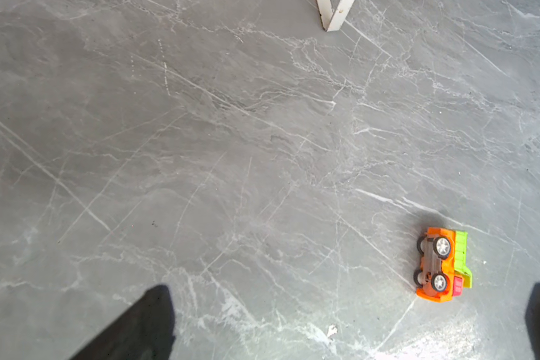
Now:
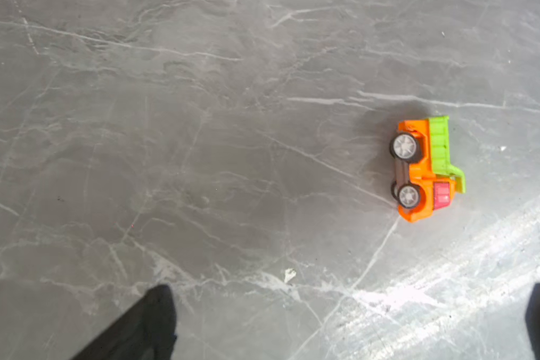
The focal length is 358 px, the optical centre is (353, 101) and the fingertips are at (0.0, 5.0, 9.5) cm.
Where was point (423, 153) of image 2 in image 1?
[451, 254]
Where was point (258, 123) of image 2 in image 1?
[331, 202]
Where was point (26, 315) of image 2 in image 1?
[88, 329]
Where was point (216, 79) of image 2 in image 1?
[308, 159]
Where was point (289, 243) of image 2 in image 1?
[336, 303]
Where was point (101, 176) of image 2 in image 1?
[197, 213]
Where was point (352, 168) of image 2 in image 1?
[390, 253]
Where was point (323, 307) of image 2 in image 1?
out of view
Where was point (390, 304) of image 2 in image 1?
out of view
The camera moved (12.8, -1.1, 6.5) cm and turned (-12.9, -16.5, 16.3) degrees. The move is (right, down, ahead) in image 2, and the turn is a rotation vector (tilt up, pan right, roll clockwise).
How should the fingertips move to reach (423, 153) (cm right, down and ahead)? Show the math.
In image 1: (451, 254)
Lens distortion: small
Corrected for the turn = (451, 254) rotated by (12.9, 16.5, -16.3) degrees = (596, 130)
Shift in x = 596 − 423 = 173 px
Pixels from centre = 596 − 353 = 243 px
Depth = (focal length × move right − pixels from centre × move ahead) ÷ shift = (358 × 12.8 − 243 × 6.5) ÷ 173 = (4582.4 − 1579.5) ÷ 173 = 3002.9 ÷ 173 = 17.4 cm
Right of the camera ≈ 3.4 cm
Down from the camera ≈ 2.3 cm
From the fingertips = (right, down, depth) − fingertips = (3.4, 2.3, 17.4) − (0.0, 5.0, 9.5) = (3.4, -2.7, 7.9) cm
Between the fingers? no
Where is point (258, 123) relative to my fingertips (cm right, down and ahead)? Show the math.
In image 1: (331, 202)
Lens distortion: small
Corrected for the turn = (331, 202) rotated by (12.9, 16.5, -16.3) degrees = (452, 109)
Shift in x = 452 − 258 = 194 px
Pixels from centre = 452 − 353 = 99 px
Depth = (focal length × move right − pixels from centre × move ahead) ÷ shift = (358 × 12.8 − 99 × 6.5) ÷ 194 = (4582.4 − 643.5) ÷ 194 = 3938.9 ÷ 194 = 20.3 cm
Right of the camera = (x − centre x) × depth ÷ focal length = (258 − 353) × 20.3 ÷ 358 = -5.4 cm
Down from the camera = (y − centre y) × depth ÷ focal length = (123 − 101) × 20.3 ÷ 358 = 1.2 cm
From the fingertips = (right, down, depth) − fingertips = (-5.4, 1.2, 20.3) − (0.0, 5.0, 9.5) = (-5.4, -3.8, 10.8) cm
Between the fingers? no
